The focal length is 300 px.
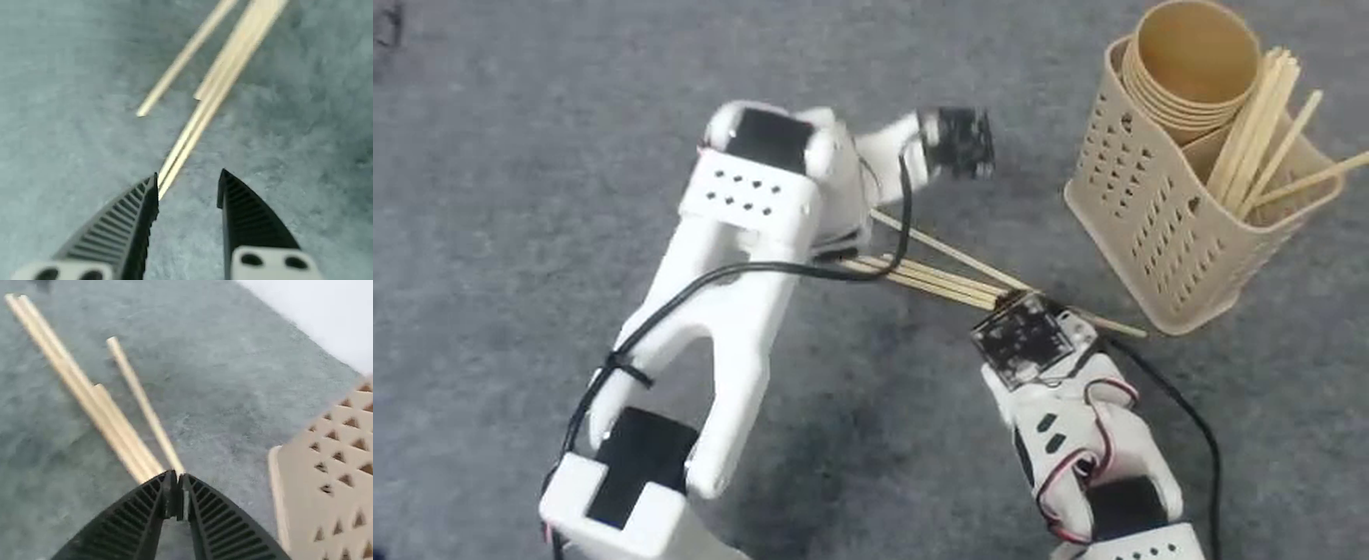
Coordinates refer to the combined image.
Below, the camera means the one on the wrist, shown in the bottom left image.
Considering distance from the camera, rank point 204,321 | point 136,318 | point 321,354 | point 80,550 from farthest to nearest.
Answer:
point 321,354
point 204,321
point 136,318
point 80,550

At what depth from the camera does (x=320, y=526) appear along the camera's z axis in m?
0.18

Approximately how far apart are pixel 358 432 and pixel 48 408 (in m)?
0.19

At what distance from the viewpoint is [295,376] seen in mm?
336

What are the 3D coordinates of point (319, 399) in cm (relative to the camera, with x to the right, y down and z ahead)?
(15.0, -2.3, 33.1)

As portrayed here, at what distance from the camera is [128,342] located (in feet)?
0.85

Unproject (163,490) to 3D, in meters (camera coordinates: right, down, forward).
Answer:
(-0.009, 0.028, 0.119)

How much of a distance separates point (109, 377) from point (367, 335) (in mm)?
337

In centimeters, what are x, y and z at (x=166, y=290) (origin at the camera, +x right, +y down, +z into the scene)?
(-2.1, -13.8, 32.5)

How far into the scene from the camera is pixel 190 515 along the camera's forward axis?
11.5cm

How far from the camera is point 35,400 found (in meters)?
0.20

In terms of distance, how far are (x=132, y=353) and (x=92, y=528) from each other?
185 mm

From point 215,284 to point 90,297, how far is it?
0.17 m

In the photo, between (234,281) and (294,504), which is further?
(234,281)

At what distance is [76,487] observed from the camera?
0.18m

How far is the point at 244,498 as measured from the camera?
219mm

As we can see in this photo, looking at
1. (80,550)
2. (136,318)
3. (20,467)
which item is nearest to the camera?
(80,550)

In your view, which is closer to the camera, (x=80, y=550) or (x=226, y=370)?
(x=80, y=550)

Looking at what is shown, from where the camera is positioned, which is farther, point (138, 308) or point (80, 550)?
point (138, 308)

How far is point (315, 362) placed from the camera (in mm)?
371

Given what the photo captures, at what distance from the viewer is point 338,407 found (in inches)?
7.63

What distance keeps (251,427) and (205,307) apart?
155mm

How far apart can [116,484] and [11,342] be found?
122mm
